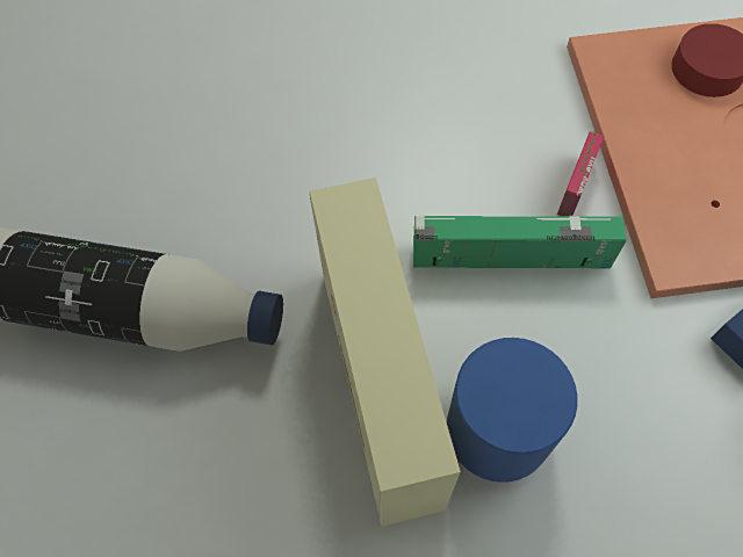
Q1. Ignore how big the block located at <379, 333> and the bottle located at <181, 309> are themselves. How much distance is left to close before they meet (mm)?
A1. 27

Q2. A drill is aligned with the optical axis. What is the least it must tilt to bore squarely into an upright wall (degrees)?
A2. 63

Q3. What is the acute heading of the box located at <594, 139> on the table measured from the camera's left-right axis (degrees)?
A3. 66

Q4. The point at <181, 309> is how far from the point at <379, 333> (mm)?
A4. 124

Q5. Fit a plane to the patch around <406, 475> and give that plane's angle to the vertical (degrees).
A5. 90

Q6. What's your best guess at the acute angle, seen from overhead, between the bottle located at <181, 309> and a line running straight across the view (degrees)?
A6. 11

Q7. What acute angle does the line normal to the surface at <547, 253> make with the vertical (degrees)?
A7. 90

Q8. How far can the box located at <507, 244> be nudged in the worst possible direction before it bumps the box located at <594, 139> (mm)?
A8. 19

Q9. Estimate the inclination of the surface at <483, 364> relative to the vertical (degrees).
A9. 90

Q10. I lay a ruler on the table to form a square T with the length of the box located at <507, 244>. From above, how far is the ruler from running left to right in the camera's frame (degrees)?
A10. 87

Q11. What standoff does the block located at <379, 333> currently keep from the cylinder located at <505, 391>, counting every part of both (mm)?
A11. 12

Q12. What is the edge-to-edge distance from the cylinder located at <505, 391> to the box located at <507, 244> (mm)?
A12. 74

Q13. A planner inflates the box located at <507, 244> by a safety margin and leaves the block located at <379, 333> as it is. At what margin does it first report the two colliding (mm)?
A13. 21

